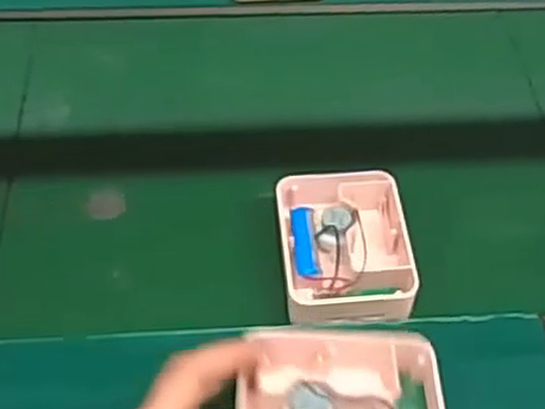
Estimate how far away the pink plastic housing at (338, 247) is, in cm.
65.1
